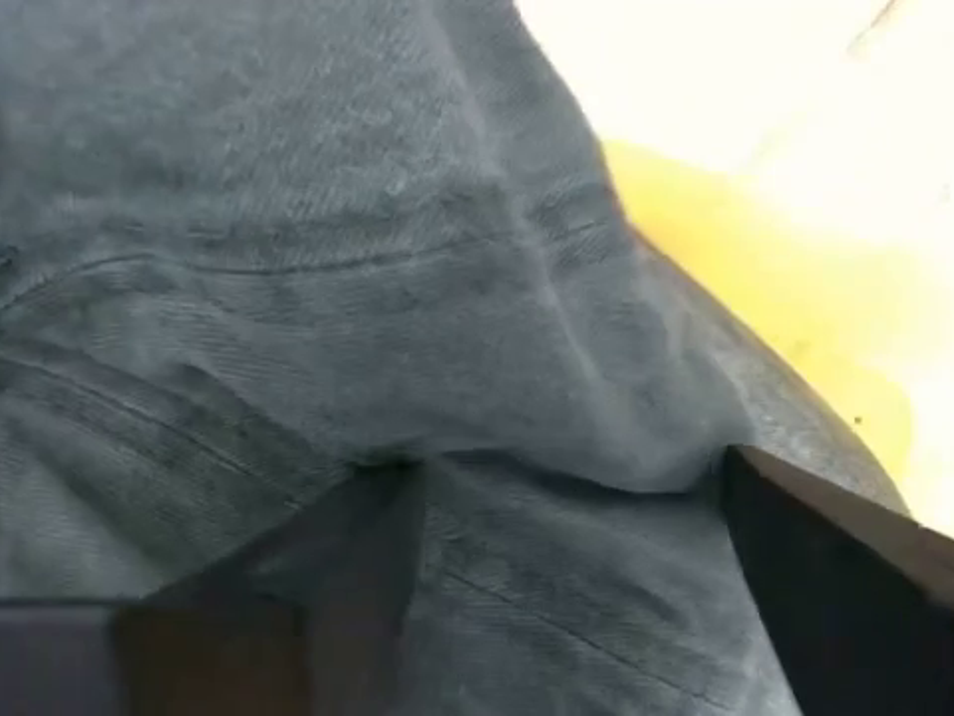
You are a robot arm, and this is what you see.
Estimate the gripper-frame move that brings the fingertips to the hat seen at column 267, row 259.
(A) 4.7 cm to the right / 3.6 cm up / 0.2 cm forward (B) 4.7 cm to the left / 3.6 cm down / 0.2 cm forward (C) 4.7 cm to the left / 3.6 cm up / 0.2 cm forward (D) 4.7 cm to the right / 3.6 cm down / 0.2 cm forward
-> C
